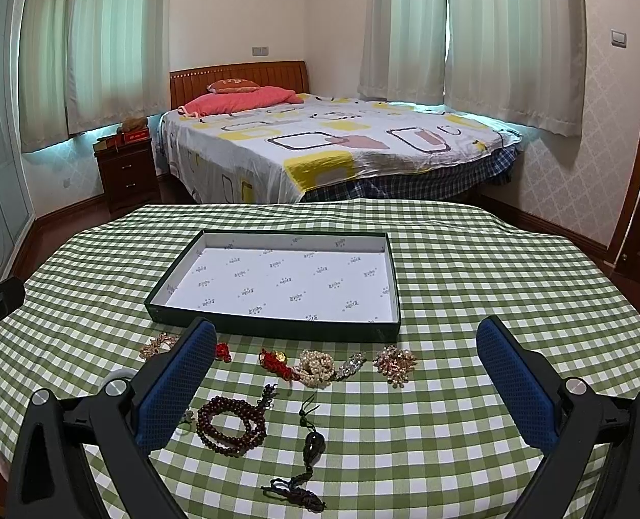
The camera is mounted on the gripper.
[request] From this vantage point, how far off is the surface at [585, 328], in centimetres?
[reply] 33 centimetres or so.
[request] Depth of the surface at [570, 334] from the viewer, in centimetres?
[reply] The camera is 32 centimetres from the surface at [570, 334].
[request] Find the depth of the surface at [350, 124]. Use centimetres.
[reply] Maybe 129 centimetres.
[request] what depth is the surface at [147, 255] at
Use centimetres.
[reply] I'd estimate 54 centimetres.
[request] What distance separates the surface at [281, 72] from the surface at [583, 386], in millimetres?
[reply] Best guess: 3176 millimetres.
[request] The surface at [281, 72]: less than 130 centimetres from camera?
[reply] No
